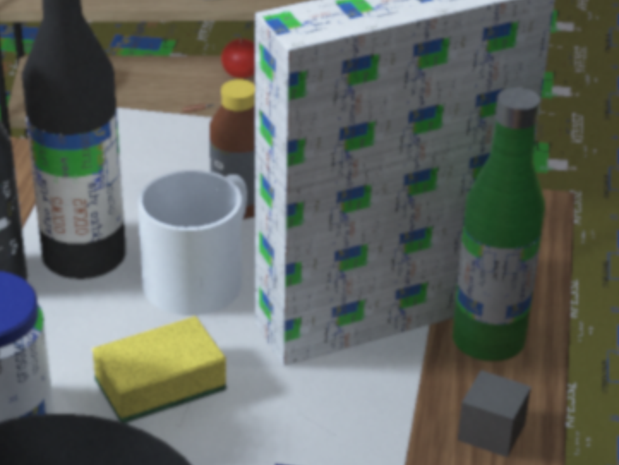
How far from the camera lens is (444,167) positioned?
47.24 inches

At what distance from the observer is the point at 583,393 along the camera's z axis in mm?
2525

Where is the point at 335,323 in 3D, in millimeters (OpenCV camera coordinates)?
(21, 73, 1246)

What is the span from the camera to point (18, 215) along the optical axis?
50.58 inches

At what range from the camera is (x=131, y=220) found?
4.607 ft

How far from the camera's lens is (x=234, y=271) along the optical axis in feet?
4.257

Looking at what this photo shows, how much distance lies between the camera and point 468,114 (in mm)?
1179

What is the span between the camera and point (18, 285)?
1136 millimetres

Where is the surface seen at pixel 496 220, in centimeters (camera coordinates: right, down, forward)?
(14.0, -0.9, 118.0)

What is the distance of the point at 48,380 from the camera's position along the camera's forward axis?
3.808ft
